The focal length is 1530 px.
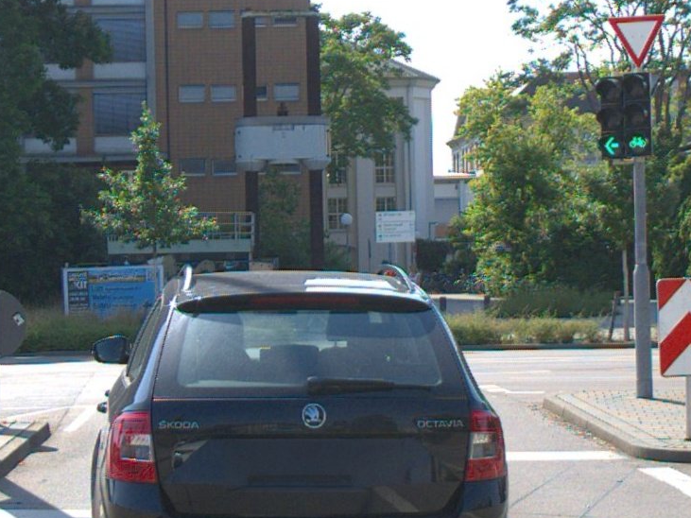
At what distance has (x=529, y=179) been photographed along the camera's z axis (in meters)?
76.0

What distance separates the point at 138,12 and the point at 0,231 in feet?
94.7

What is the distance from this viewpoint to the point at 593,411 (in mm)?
14460

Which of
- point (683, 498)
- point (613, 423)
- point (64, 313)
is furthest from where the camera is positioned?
point (64, 313)

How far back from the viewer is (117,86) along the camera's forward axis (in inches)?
3058

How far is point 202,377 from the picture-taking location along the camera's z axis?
18.3 ft

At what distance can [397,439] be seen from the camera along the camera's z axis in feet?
18.2

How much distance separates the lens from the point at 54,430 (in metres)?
13.8

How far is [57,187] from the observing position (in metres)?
60.7

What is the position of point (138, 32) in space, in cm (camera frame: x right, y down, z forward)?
(-1063, -1108, 7795)

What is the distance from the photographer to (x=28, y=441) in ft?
40.2

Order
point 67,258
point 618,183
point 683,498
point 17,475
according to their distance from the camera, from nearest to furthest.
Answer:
point 683,498 < point 17,475 < point 618,183 < point 67,258

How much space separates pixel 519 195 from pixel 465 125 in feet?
14.3

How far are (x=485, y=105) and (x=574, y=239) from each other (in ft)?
35.5

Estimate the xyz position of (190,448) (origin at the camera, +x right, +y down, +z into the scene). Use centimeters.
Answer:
(-56, 66, 553)

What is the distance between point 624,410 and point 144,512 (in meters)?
9.53

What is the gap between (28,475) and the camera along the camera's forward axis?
1109 centimetres

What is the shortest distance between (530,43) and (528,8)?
2664 mm

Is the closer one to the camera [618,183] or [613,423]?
[613,423]

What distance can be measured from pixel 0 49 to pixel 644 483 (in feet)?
152

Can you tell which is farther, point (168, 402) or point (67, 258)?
point (67, 258)

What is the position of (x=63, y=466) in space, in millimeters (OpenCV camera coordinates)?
(-2167, 1519, 11639)

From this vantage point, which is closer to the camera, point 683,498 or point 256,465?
point 256,465
